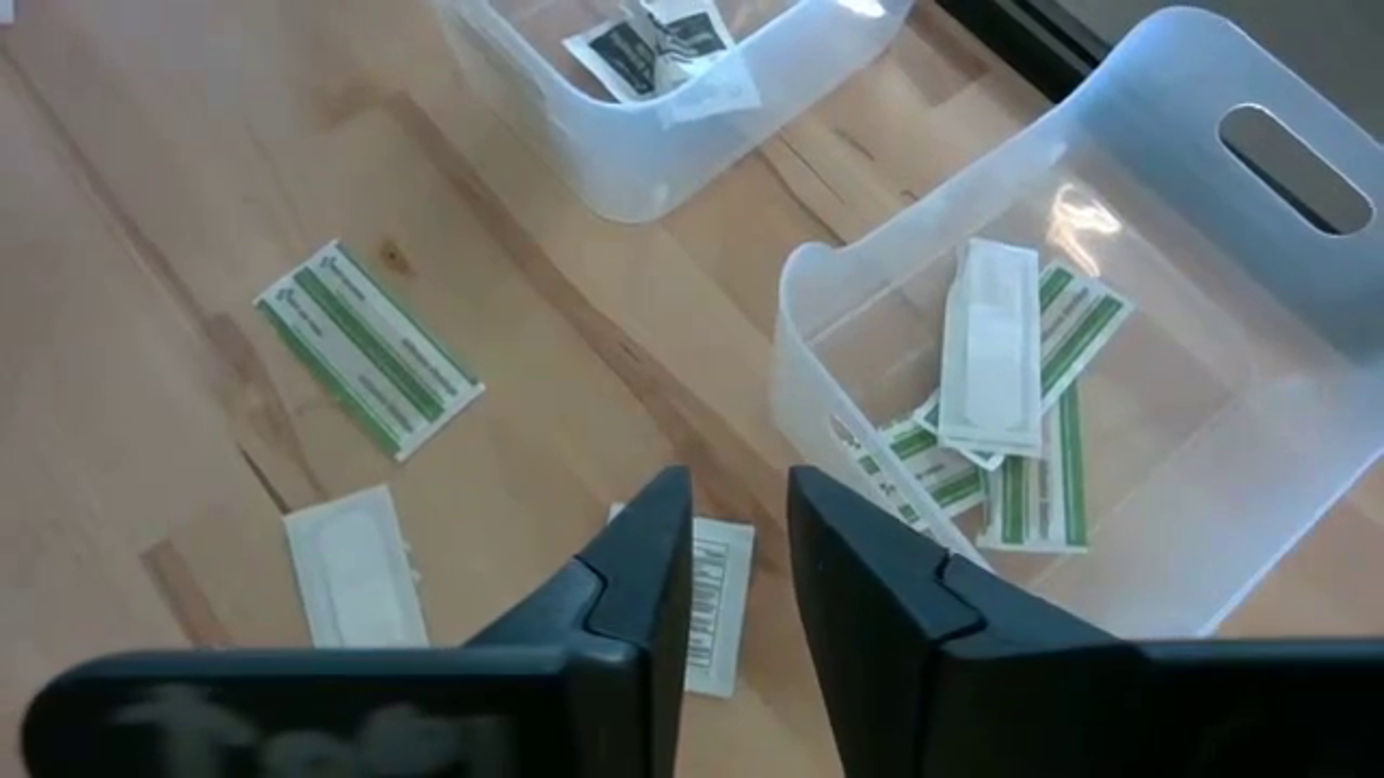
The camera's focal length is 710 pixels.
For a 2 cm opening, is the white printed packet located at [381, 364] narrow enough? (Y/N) N
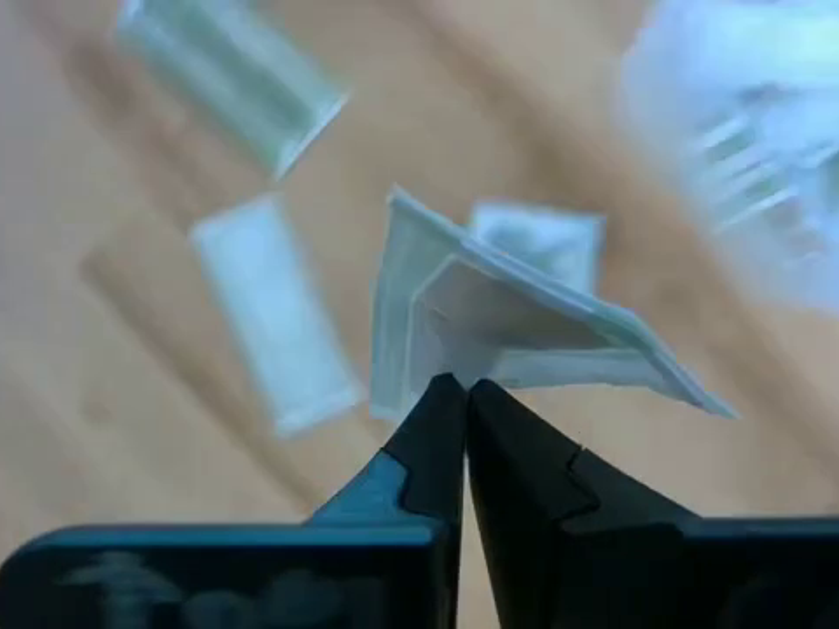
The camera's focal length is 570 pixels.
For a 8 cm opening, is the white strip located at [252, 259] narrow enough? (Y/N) Y
